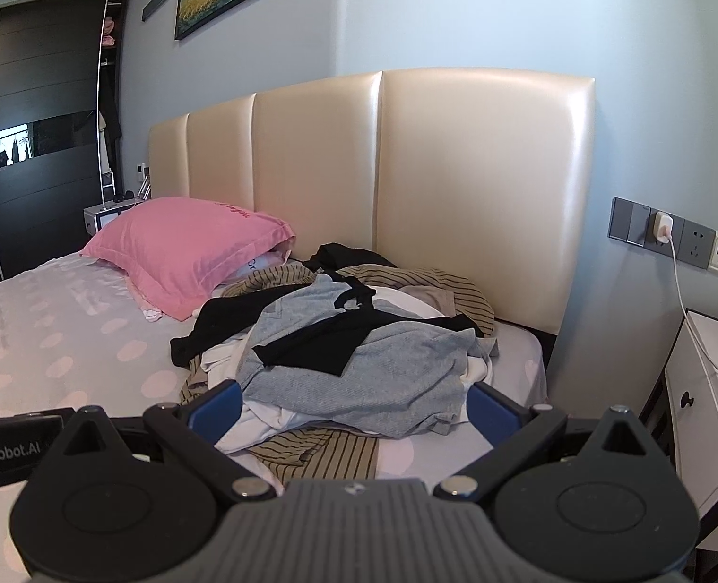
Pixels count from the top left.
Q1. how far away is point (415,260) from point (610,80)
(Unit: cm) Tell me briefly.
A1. The distance is about 60.8 centimeters.

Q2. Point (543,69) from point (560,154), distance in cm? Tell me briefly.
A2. That's roughly 21.7 centimeters.

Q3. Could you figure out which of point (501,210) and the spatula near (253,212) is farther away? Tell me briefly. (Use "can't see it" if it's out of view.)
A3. can't see it

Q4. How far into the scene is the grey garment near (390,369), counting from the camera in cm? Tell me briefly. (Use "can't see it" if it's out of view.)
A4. 46.3 centimeters or so.

